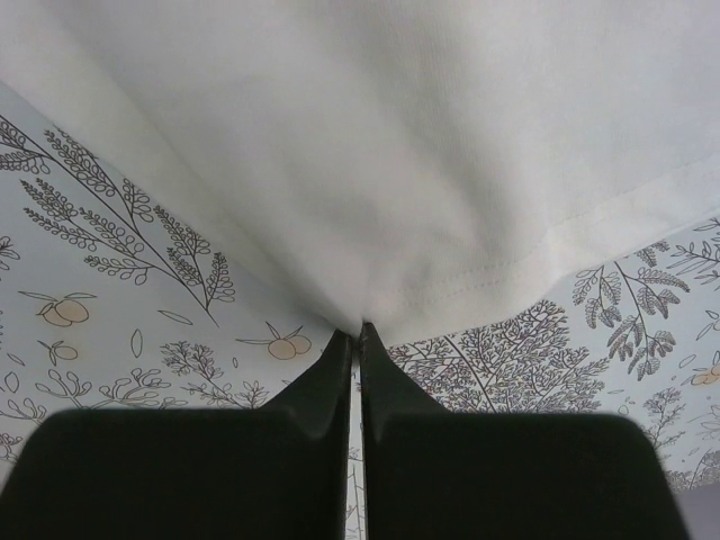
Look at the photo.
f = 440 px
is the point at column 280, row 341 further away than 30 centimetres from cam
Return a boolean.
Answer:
false
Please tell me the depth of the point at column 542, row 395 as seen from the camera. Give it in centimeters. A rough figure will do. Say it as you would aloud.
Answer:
twenty centimetres
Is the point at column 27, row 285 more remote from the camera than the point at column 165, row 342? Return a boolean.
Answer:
false
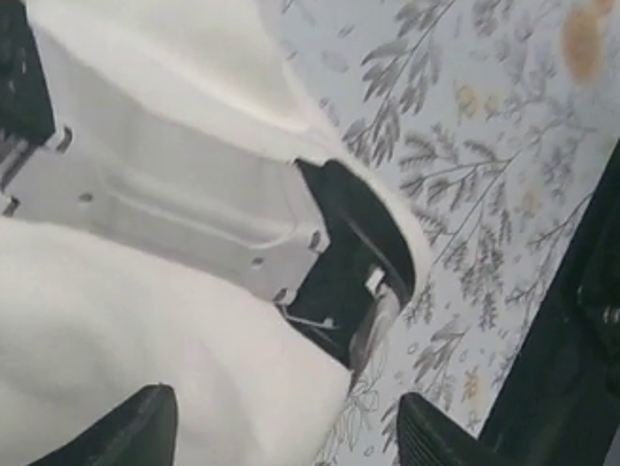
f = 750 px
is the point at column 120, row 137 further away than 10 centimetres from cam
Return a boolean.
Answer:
true
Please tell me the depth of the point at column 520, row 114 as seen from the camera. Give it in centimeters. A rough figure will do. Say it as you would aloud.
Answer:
thirty-seven centimetres
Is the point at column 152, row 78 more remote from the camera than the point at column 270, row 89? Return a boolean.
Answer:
false
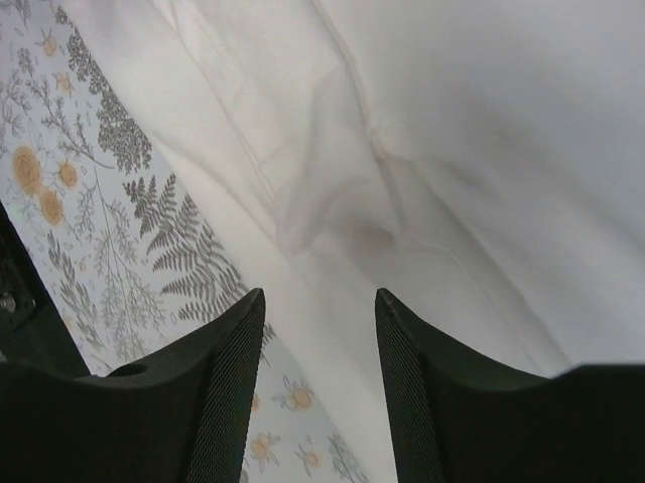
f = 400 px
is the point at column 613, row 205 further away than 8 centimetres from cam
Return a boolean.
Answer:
true
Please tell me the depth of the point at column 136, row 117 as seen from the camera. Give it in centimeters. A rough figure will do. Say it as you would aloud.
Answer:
twenty-five centimetres
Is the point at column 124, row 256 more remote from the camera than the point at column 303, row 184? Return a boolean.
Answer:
true
